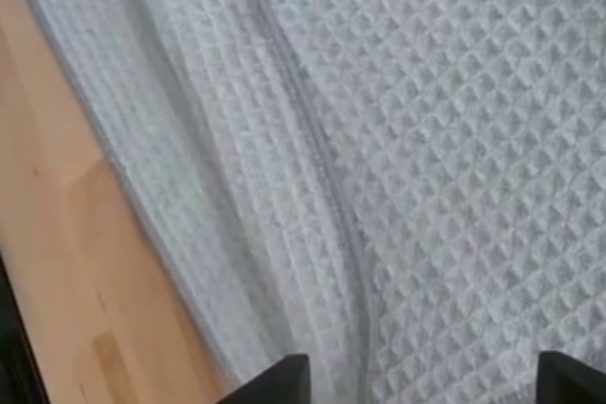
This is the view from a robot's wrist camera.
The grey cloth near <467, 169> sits 9 cm from the gripper's fingertips.
